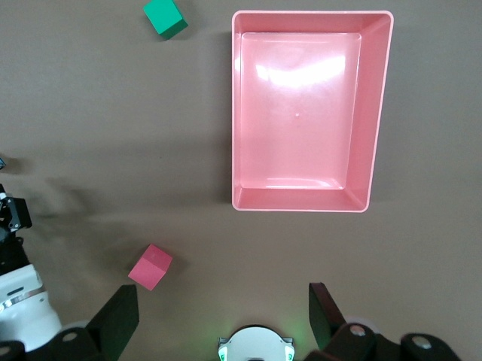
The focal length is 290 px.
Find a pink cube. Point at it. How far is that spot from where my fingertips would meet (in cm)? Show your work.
Where the fingertips would meet: pixel (223, 287), depth: about 16.4 cm
Pink cube: pixel (151, 267), depth: about 60.9 cm
Ahead = object depth - fingertip depth = 60.9 - 16.4 = 44.5 cm
Right of the fingertips: about -18.0 cm
Down from the fingertips: about 12.0 cm
Total distance = sqrt(ahead^2 + right^2 + down^2) = sqrt(44.5^2 + (-18.0)^2 + 12.0^2) = 49.5 cm
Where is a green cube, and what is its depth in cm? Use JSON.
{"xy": [163, 13], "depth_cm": 47.5}
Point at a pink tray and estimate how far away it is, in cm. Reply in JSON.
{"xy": [310, 68], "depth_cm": 53.9}
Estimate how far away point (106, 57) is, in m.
0.544
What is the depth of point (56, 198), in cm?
63.1
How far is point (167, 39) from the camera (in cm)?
53.3
